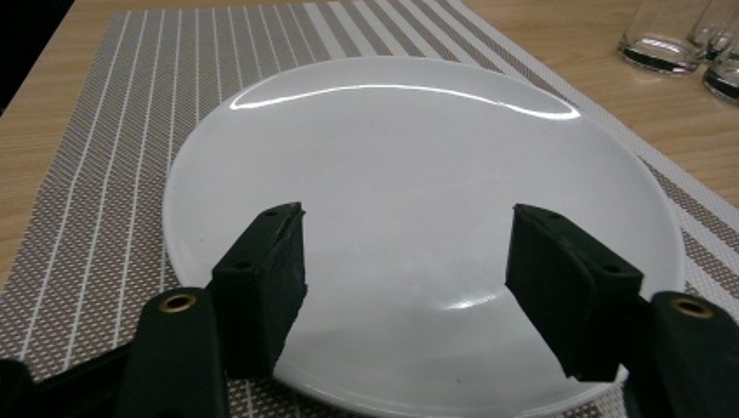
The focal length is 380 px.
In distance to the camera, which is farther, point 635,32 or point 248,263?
point 635,32

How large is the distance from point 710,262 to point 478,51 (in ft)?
0.67

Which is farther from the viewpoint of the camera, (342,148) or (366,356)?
(342,148)

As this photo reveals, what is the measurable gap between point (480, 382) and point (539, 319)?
32 millimetres

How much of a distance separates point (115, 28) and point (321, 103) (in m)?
0.20

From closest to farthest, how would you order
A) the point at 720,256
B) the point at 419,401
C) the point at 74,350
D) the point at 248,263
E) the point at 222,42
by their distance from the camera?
the point at 248,263
the point at 419,401
the point at 74,350
the point at 720,256
the point at 222,42

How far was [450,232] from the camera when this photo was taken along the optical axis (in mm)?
153

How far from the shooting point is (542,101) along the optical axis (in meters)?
0.21

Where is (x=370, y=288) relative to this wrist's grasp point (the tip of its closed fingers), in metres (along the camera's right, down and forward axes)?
(-0.010, 0.021, 0.020)

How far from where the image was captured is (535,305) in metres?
0.09

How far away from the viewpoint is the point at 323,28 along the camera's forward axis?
30.1cm

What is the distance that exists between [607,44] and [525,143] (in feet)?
0.66

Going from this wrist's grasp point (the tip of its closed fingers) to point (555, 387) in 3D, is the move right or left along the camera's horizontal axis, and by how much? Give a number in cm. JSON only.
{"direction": "right", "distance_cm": 3.9}

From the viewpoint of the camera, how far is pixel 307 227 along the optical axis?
0.15 m

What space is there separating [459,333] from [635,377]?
0.06 m

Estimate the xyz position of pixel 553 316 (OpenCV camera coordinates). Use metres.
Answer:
(0.038, 0.022, 0.078)

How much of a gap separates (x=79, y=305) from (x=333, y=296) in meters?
0.09

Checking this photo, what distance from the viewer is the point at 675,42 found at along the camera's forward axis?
266 mm

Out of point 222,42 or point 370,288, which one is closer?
point 370,288

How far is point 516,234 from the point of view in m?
0.09

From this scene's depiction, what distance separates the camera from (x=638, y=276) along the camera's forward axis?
0.07 meters

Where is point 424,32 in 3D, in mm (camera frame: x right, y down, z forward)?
(45, -145, 307)

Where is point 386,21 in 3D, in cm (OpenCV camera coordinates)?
(1.4, -15.9, 31.8)

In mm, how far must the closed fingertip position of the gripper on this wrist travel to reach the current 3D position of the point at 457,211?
56

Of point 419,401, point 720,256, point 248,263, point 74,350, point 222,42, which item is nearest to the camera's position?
point 248,263

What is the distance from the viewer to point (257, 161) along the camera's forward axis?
0.17 metres

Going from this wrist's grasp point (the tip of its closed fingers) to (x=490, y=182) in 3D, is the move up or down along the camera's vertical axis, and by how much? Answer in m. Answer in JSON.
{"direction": "up", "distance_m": 0.020}
